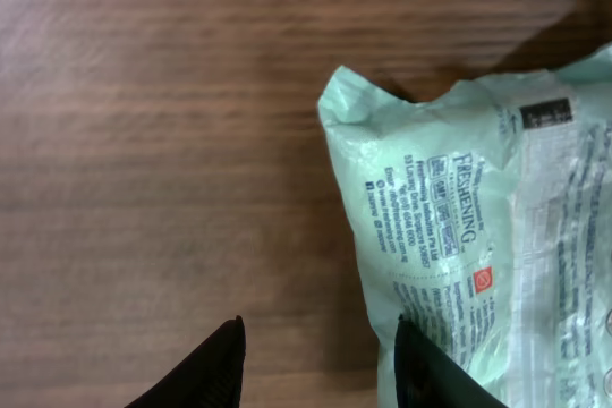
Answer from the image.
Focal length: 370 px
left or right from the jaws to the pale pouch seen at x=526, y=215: right
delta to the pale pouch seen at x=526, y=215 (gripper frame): 4.9 cm to the right, then 3.2 cm up, then 0.6 cm forward
